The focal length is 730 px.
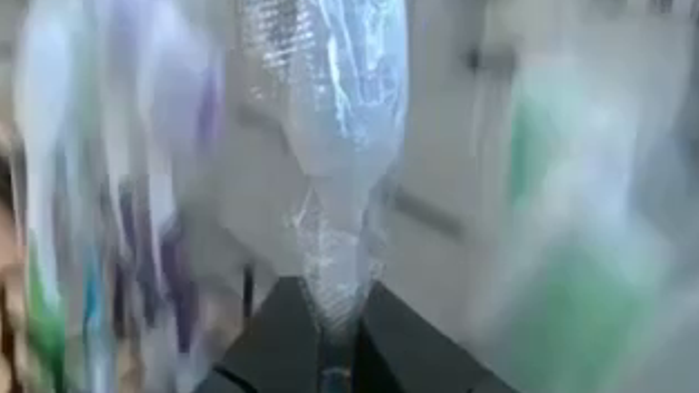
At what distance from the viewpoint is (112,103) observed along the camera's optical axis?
15.4cm

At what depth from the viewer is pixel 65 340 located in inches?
7.20

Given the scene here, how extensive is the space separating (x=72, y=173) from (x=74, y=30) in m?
0.033

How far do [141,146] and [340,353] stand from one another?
0.310 feet

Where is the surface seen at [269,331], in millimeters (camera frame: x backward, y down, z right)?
(-85, 16, -10)

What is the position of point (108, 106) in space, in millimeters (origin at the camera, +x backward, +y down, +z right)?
(-154, -20, -53)

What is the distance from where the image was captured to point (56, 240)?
0.166 meters

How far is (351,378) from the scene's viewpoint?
91 mm

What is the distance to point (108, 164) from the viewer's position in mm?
164

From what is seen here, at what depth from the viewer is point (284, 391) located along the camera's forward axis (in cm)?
7.0

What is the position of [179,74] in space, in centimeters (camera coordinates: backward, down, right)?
(-14.8, -2.5, -3.5)

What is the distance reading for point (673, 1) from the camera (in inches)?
137.29

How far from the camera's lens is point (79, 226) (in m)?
0.167

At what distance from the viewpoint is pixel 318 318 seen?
0.092m

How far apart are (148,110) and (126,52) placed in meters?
0.014
